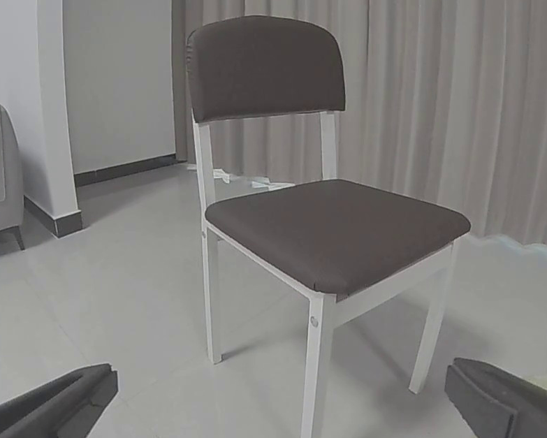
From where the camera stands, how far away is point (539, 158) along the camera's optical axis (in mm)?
1289

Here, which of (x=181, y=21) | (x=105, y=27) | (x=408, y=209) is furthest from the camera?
(x=181, y=21)

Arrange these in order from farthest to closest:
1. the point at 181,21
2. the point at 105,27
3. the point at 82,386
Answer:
the point at 181,21 → the point at 105,27 → the point at 82,386

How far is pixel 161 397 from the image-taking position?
0.775 m

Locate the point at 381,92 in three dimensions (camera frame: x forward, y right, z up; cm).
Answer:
(166.2, 53.1, 61.1)

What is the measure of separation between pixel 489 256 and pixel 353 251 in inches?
48.31

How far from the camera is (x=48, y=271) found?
1255mm

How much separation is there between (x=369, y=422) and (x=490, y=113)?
1324 millimetres

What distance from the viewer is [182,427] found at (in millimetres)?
700

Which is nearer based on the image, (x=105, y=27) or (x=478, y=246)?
(x=478, y=246)

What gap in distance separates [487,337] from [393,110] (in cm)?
115.1

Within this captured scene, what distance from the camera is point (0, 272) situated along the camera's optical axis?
3.980 feet

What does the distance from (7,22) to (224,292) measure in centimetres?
161.5

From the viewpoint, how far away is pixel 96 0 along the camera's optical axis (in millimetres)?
1964

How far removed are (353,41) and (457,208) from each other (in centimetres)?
98.2

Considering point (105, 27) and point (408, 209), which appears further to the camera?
point (105, 27)

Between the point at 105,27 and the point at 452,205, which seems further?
the point at 105,27

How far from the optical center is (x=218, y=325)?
2.806ft

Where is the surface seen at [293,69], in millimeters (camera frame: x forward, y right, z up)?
(727, 42, 315)

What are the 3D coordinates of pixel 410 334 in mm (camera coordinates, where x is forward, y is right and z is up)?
(983, 390, -333)

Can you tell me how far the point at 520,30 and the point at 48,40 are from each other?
1987 millimetres

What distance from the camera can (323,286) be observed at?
0.451 metres

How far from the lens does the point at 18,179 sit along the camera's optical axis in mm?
1289
